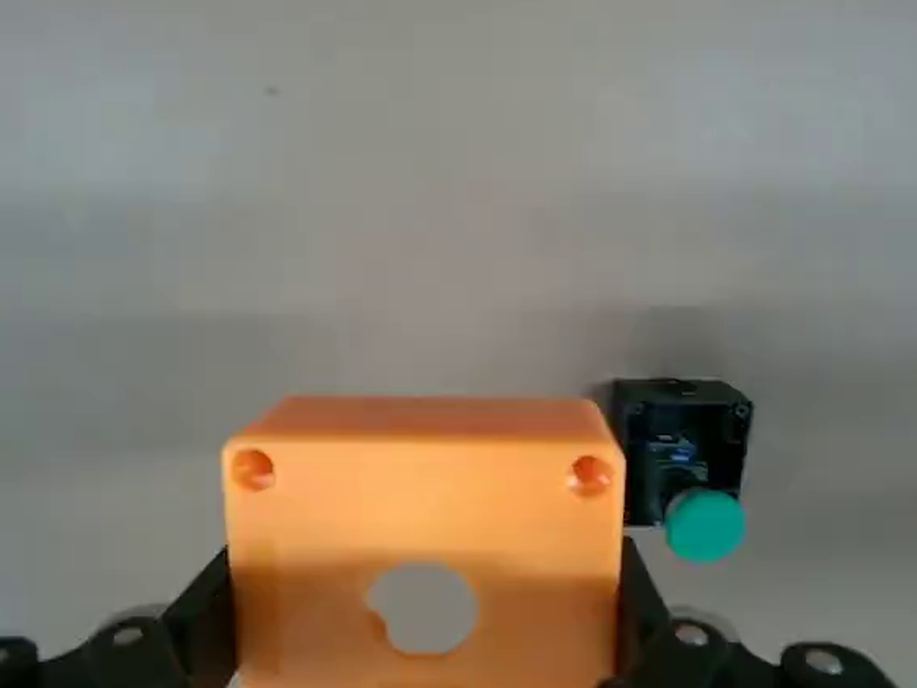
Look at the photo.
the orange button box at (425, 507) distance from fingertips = 4 cm
